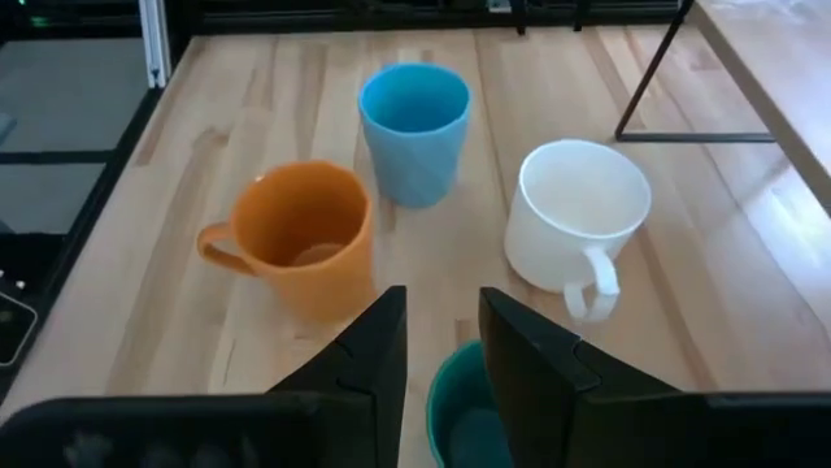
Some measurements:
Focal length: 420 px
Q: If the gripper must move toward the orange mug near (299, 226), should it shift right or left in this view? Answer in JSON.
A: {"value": "left"}
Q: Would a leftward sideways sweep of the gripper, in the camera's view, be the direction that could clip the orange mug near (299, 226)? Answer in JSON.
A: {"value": "yes"}
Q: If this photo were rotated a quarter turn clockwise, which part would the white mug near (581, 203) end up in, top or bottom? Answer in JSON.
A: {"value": "bottom"}
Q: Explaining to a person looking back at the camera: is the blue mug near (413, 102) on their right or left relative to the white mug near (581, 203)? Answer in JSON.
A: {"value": "right"}
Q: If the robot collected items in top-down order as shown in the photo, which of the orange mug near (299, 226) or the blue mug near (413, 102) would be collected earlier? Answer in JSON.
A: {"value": "the blue mug"}
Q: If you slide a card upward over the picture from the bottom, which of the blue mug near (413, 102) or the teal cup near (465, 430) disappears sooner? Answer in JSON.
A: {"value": "the teal cup"}
